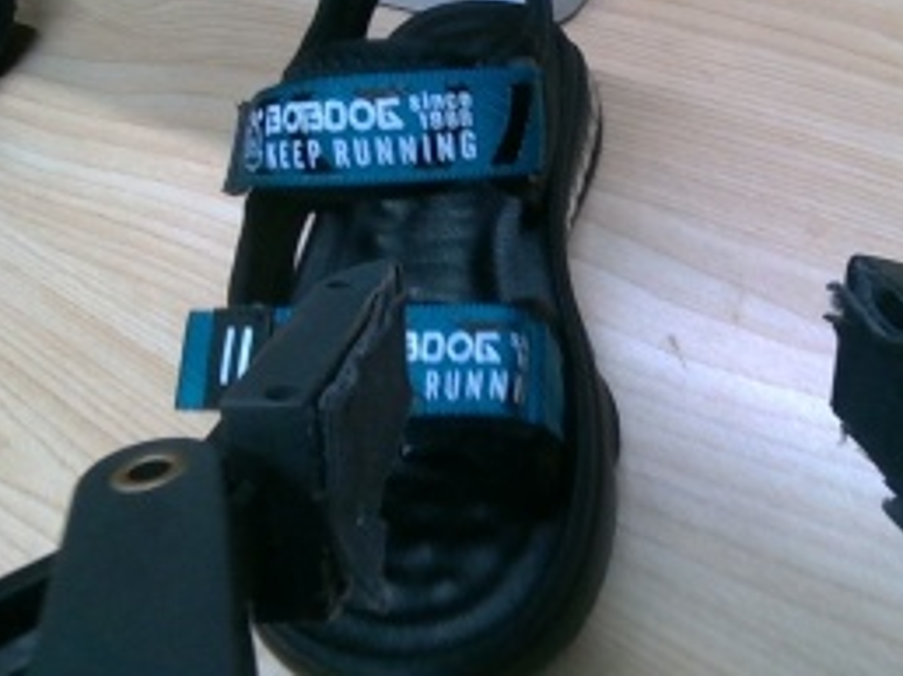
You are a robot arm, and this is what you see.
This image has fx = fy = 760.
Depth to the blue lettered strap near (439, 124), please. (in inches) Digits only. 5.2
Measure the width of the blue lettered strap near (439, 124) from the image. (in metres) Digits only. 0.019
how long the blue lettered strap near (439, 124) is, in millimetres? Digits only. 60
